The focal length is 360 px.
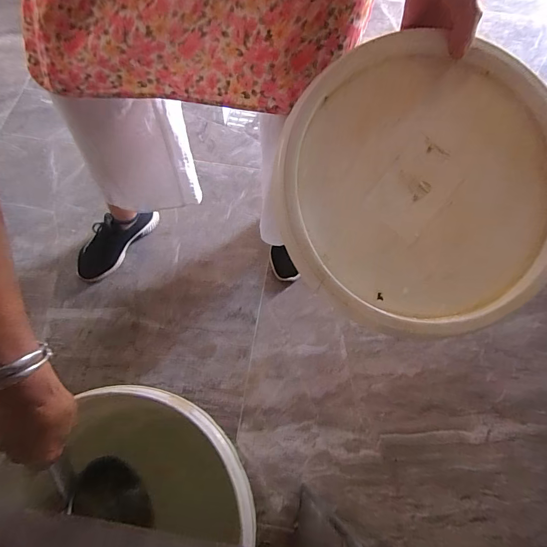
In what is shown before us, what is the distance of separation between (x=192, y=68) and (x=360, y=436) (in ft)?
2.316

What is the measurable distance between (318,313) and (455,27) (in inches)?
22.76

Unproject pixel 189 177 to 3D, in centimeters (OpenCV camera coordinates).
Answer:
(-16.5, -18.7, 71.2)

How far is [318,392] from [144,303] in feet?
1.435

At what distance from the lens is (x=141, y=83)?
1.549ft

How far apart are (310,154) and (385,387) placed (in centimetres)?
57.9

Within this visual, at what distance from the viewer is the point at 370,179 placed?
37.9cm

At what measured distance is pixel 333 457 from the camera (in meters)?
0.711

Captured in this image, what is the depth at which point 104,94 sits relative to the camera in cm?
48.2

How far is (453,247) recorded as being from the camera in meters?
0.382

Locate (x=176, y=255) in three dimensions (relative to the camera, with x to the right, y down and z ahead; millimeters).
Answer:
(-236, -42, 879)

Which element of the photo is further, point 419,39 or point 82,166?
point 82,166

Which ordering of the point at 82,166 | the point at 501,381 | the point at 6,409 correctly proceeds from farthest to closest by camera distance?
the point at 82,166
the point at 501,381
the point at 6,409

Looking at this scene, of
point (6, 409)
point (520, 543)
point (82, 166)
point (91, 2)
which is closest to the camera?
point (6, 409)

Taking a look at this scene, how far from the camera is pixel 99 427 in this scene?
22.52 inches

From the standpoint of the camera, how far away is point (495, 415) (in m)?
0.757

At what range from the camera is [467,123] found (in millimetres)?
387

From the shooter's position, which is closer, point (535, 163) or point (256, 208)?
point (535, 163)

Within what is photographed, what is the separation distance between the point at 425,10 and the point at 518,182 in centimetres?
20.4

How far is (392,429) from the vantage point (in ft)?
2.427

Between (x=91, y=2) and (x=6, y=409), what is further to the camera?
(x=91, y=2)

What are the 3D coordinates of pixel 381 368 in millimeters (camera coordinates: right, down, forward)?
(234, 208, 785)

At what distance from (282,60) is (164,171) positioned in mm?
325
